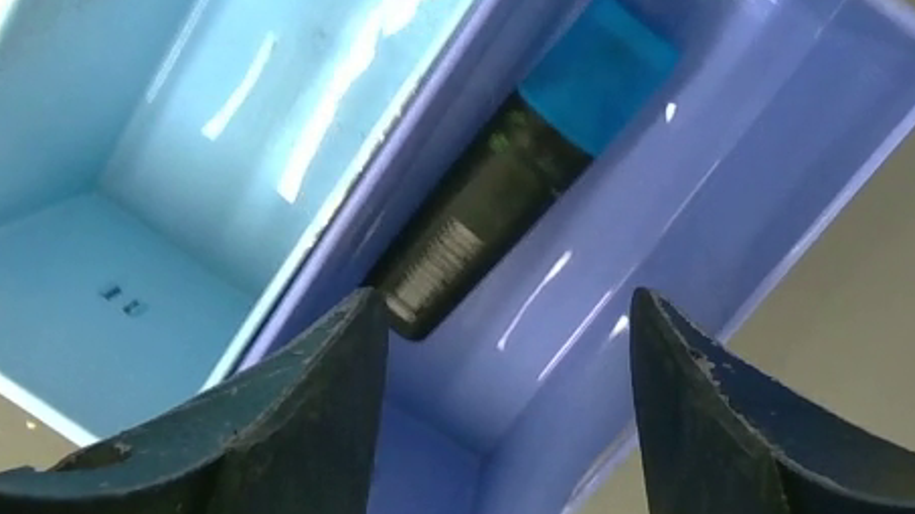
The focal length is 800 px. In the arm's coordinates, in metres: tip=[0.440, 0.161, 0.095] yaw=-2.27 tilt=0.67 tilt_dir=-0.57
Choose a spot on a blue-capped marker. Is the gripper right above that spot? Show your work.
Blue-capped marker: pixel (511, 183)
Where the gripper would land: (534, 229)
Offset right in the image ≈ -0.006 m
Offset up in the image ≈ 0.013 m
Image right, in the arm's axes = (cos(yaw), sin(yaw)) = (cos(-2.27), sin(-2.27)) = (-0.644, -0.765)
Image up, in the arm's axes = (-sin(yaw), cos(yaw)) = (0.765, -0.644)
Move = offset right × image right + offset up × image up = -0.006 × (-0.644, -0.765) + 0.013 × (0.765, -0.644) = (0.014, -0.004) m
Target = tip + move = (0.440, 0.161) + (0.014, -0.004) = (0.454, 0.157) m
Distance to move = √(0.014² + (-0.004)²) = 0.015 m
Lined up (within 0.02 m)? 0.015 < 0.02, so yes
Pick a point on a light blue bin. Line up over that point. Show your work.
Light blue bin: pixel (187, 112)
Where the gripper would land: (534, 229)
Offset right in the image ≈ -0.101 m
Offset up in the image ≈ 0.028 m
Image right, in the arm's axes = (cos(yaw), sin(yaw)) = (cos(-2.27), sin(-2.27)) = (-0.644, -0.765)
Image up, in the arm's axes = (-sin(yaw), cos(yaw)) = (0.765, -0.644)
Move = offset right × image right + offset up × image up = -0.101 × (-0.644, -0.765) + 0.028 × (0.765, -0.644) = (0.086, 0.059) m
Target = tip + move = (0.440, 0.161) + (0.086, 0.059) = (0.526, 0.220) m
Distance to move = √(0.086² + 0.059²) = 0.104 m
Lined up to begin with (within 0.02 m)? 0.104 ≥ 0.02, so no
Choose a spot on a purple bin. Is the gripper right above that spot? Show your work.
Purple bin: pixel (802, 195)
Where the gripper would land: (534, 229)
Offset right in the image ≈ 0.055 m
Offset up in the image ≈ 0.020 m
Image right, in the arm's axes = (cos(yaw), sin(yaw)) = (cos(-2.27), sin(-2.27)) = (-0.644, -0.765)
Image up, in the arm's axes = (-sin(yaw), cos(yaw)) = (0.765, -0.644)
Move = offset right × image right + offset up × image up = 0.055 × (-0.644, -0.765) + 0.020 × (0.765, -0.644) = (-0.020, -0.055) m
Target = tip + move = (0.440, 0.161) + (-0.020, -0.055) = (0.420, 0.106) m
Distance to move = √((-0.020)² + (-0.055)²) = 0.059 m
Lined up (within 0.02 m)? 0.059 ≥ 0.02, so no
